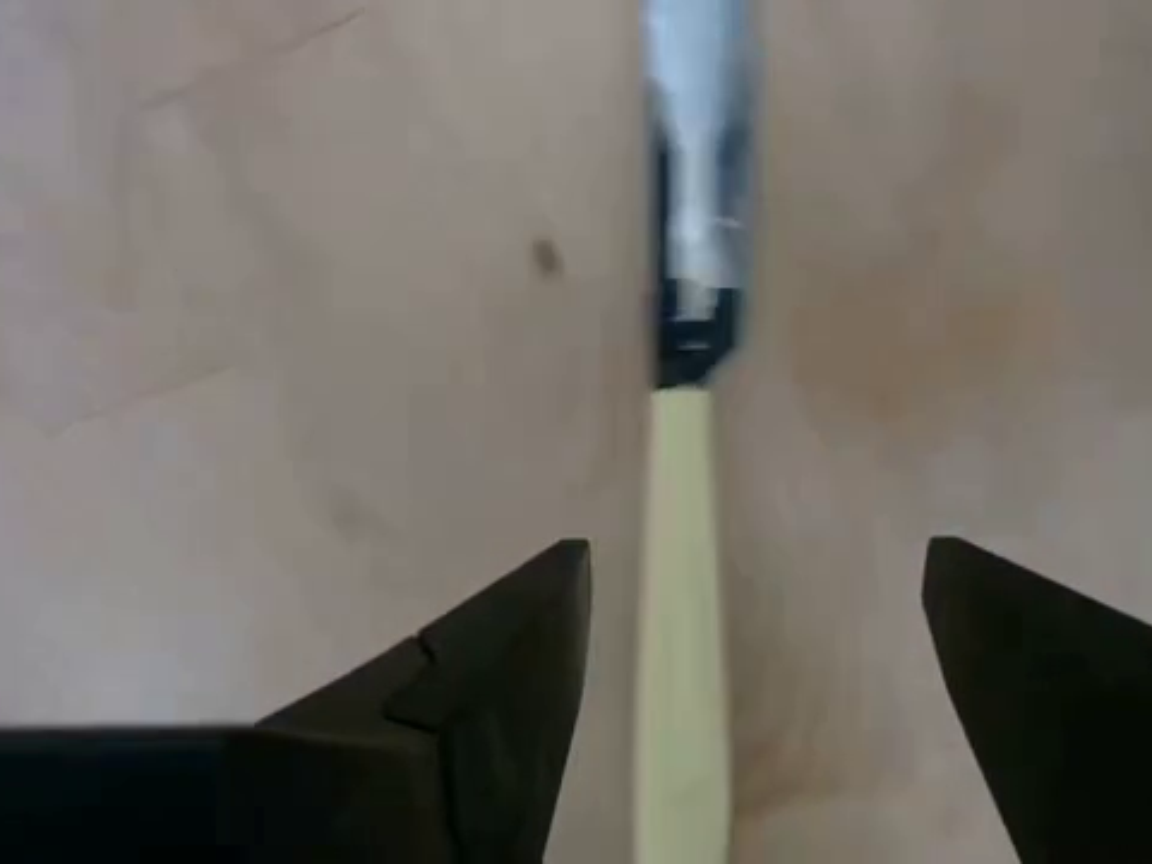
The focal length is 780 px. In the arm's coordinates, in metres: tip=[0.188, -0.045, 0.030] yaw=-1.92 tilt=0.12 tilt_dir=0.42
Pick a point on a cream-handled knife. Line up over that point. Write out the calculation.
Cream-handled knife: pixel (682, 577)
Where the gripper would land: (753, 482)
Gap right in the image ≈ -0.013 m
Gap up in the image ≈ -0.020 m
Image right, in the arm's axes = (cos(yaw), sin(yaw)) = (cos(-1.92), sin(-1.92)) = (-0.342, -0.940)
Image up, in the arm's axes = (-sin(yaw), cos(yaw)) = (0.940, -0.342)
Move = gap right · image right + gap up · image up = -0.013 · (-0.342, -0.940) + (-0.020) · (0.940, -0.342) = (-0.014, 0.019) m
New position = tip + move = (0.188, -0.045) + (-0.014, 0.019) = (0.174, -0.026) m
Distance to move = √((-0.014)² + 0.019²) = 0.024 m
Lined up already (within 0.02 m)? 0.024 ≥ 0.02, so no
